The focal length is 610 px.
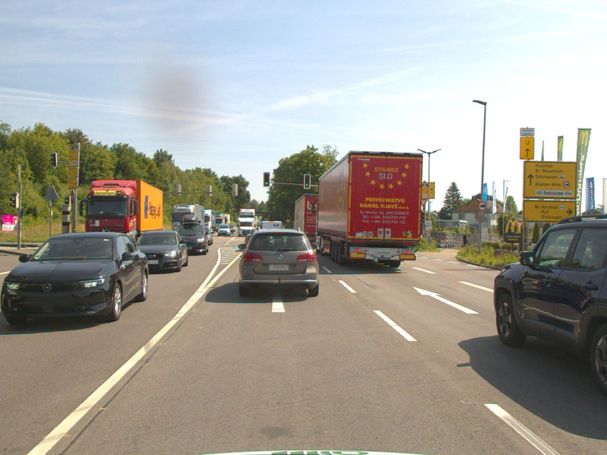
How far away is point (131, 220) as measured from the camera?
31501 millimetres

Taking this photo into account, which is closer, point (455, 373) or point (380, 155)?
point (455, 373)

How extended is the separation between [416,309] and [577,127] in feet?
129

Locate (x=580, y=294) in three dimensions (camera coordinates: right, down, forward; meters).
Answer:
(2.86, 0.66, 6.41)

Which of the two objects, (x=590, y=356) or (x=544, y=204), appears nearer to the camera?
(x=590, y=356)

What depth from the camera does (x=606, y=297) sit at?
584 cm

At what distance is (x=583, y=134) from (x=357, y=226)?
30.8 meters

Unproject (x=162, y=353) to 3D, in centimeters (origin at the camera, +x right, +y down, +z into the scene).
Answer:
(-170, 145, 738)

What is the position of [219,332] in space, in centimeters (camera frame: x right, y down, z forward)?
(-122, 146, 890)

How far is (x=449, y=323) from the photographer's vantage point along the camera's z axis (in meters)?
9.97

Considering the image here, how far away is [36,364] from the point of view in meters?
6.91

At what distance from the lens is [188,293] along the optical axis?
14.2 meters

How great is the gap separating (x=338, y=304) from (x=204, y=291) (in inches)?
151

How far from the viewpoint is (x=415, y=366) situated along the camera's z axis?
22.9 feet

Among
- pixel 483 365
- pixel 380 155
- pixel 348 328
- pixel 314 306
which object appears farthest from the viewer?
pixel 380 155

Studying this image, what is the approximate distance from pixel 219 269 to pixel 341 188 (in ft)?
18.7

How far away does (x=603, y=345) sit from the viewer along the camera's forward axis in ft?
19.5

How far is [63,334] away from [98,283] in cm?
118

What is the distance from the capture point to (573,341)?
660 centimetres

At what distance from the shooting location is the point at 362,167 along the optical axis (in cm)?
2103

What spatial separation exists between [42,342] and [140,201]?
1063 inches

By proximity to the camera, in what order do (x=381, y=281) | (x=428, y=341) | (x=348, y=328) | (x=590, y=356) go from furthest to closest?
(x=381, y=281) > (x=348, y=328) > (x=428, y=341) > (x=590, y=356)

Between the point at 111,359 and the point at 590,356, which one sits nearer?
the point at 590,356
